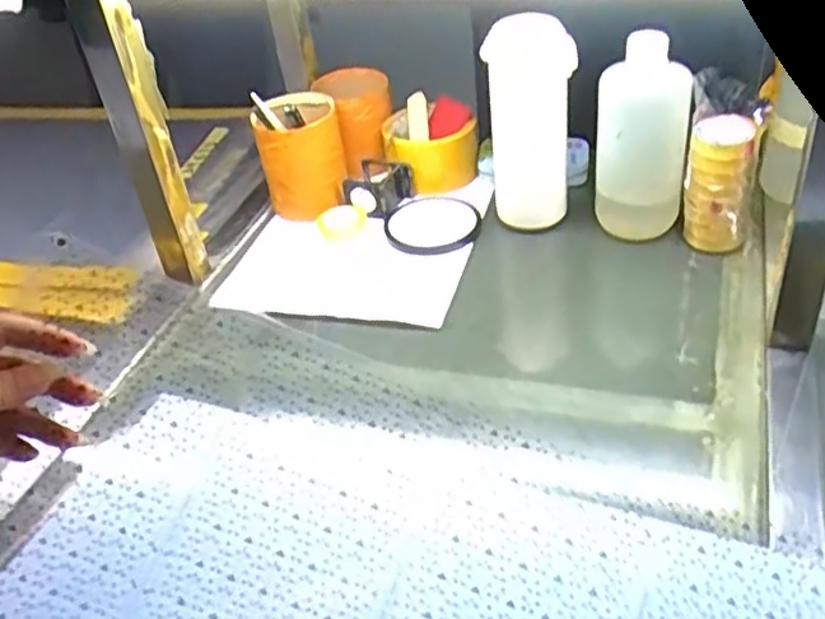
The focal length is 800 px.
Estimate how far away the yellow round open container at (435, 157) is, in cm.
83.1
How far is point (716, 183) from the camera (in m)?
0.640
